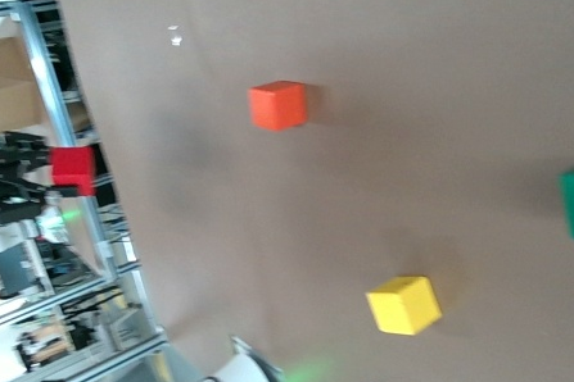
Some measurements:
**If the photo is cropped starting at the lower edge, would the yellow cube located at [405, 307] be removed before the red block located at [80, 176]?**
yes

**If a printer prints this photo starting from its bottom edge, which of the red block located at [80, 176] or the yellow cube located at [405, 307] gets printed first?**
the yellow cube

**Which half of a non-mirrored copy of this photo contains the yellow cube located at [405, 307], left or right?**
right

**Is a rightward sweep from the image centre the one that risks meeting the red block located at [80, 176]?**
no

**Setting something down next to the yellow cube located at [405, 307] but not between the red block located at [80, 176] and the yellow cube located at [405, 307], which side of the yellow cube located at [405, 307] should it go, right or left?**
right

